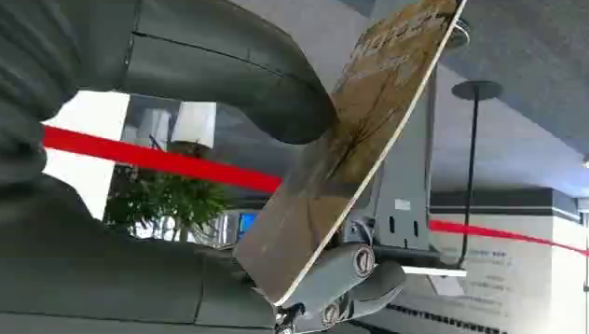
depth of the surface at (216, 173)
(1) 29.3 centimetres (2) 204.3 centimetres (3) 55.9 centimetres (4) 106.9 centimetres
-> 4
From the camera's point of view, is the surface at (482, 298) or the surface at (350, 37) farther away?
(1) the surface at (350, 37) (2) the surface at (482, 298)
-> 2
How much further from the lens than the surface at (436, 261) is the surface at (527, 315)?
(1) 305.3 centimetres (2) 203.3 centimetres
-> 1
